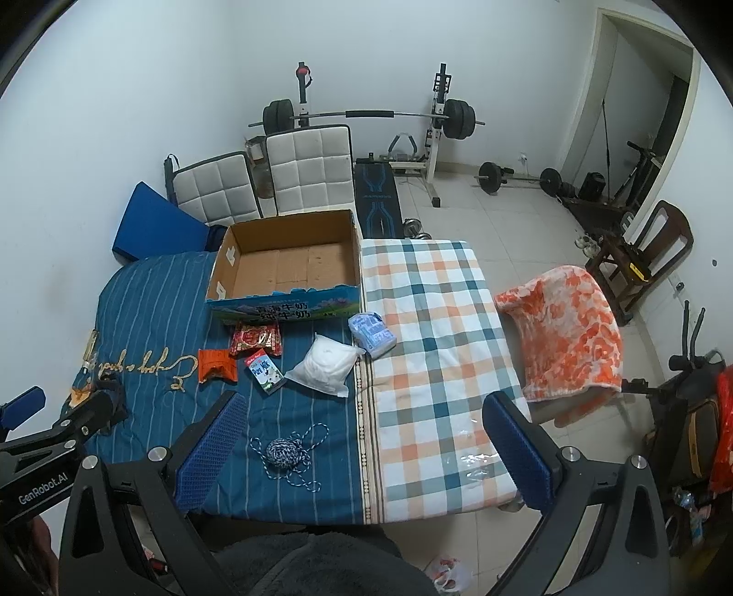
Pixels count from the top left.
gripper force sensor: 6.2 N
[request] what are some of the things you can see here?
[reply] cardboard box, snack packets, white bag, rope ball, barbells, chairs
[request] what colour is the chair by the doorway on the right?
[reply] dark brown
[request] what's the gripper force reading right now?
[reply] 6.2 N
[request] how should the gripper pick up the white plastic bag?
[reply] pinch it gently and lift slowly so the thin plastic doesn't tear.
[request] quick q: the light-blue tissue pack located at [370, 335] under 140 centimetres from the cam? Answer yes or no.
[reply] Yes.
